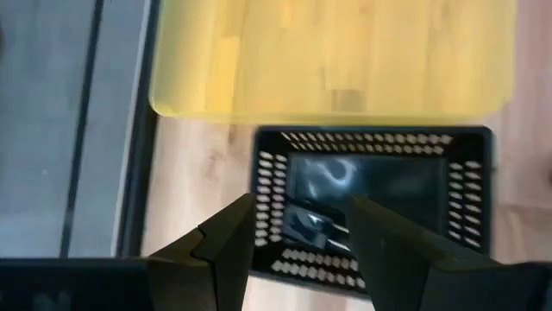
Q: Give the along-axis distance from the fingertip plane to the black basket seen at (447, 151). Round it.
A: 9 cm
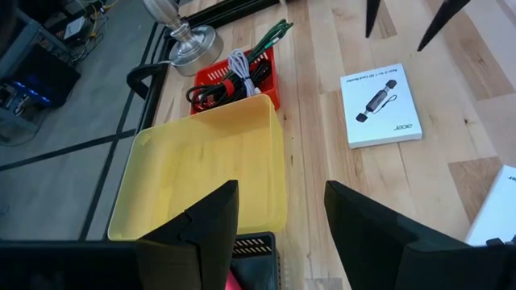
Q: Give the along-axis distance from the fingertip plane to the yellow bin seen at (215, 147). Round it.
A: 33 cm
